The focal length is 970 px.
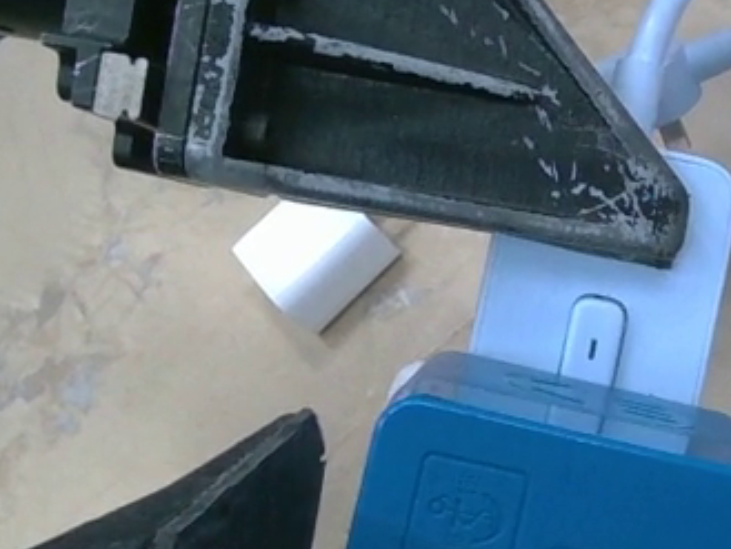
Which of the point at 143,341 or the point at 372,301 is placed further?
the point at 143,341

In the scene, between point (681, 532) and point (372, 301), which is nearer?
point (681, 532)

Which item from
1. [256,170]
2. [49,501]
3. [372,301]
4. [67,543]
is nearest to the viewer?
[67,543]

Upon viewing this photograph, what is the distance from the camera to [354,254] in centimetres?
33.3

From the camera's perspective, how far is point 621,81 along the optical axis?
0.18 m

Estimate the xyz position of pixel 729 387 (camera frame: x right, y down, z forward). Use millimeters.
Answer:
(104, 33, 263)

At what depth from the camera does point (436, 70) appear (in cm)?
15.7

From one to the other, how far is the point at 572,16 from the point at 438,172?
0.23m

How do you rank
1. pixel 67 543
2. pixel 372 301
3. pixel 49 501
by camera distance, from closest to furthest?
pixel 67 543, pixel 372 301, pixel 49 501

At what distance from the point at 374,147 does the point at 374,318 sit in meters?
0.18

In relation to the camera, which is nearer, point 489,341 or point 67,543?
point 67,543

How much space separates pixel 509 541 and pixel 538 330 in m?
0.07

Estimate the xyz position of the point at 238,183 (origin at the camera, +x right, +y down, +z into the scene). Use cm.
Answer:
(-1.8, -1.4, 15.3)

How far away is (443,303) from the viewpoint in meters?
0.33

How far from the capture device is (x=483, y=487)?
10.8 centimetres

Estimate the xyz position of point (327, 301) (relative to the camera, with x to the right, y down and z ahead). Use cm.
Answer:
(-1.1, 0.9, 33.6)

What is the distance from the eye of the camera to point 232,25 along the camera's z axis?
149mm

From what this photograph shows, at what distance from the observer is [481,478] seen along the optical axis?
0.356 feet

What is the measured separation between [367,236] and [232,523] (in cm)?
22.3

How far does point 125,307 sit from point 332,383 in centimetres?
11.1

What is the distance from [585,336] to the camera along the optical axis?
0.541ft

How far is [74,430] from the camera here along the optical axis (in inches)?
15.42

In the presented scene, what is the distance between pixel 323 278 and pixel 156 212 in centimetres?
12.3
